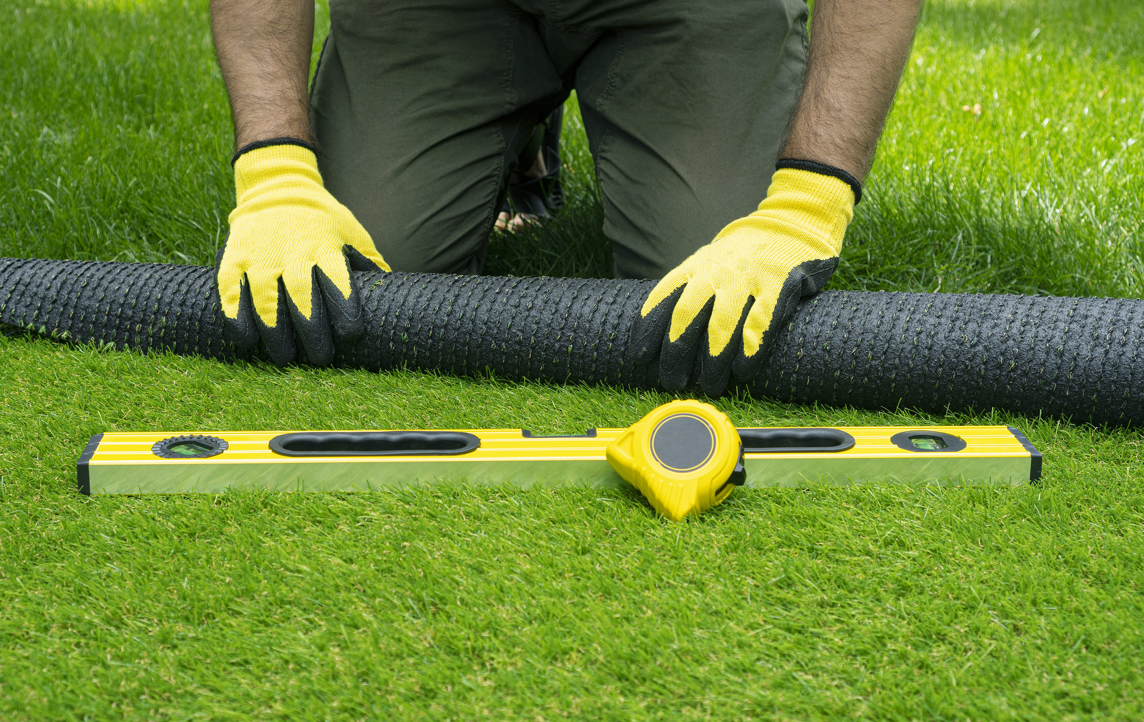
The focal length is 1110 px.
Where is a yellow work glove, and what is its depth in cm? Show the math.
Position in the image: (744, 283)
Edges: (659, 377), (842, 182)
Apparent size = √((842 − 659)² + (377 − 182)²) = 267 px
Physical size ≈ 19.0 cm
Depth = focal length × physical size / apparent size = 1110 × 19.0 / 267 = 79.0 cm
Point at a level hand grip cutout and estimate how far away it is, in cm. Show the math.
Position in the image: (373, 443)
Edges: (270, 443), (478, 443)
Apparent size = 478 − 270 = 208 px
Physical size ≈ 13.2 cm
Depth = focal length × physical size / apparent size = 1110 × 13.2 / 208 = 70.4 cm
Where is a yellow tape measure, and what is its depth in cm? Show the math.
Position in the image: (681, 458)
Edges: (606, 454), (741, 460)
Apparent size = √((741 − 606)² + (460 − 454)²) = 135 px
Physical size ≈ 8.0 cm
Depth = focal length × physical size / apparent size = 1110 × 8.0 / 135 = 65.8 cm
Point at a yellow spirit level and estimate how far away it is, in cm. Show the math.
Position in the image: (558, 457)
Edges: (78, 463), (1039, 457)
Apparent size = √((1039 − 78)² + (463 − 457)²) = 961 px
Physical size ≈ 60.0 cm
Depth = focal length × physical size / apparent size = 1110 × 60.0 / 961 = 69.3 cm
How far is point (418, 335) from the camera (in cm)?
84.3
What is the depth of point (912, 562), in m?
0.622
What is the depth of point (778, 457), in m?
0.694
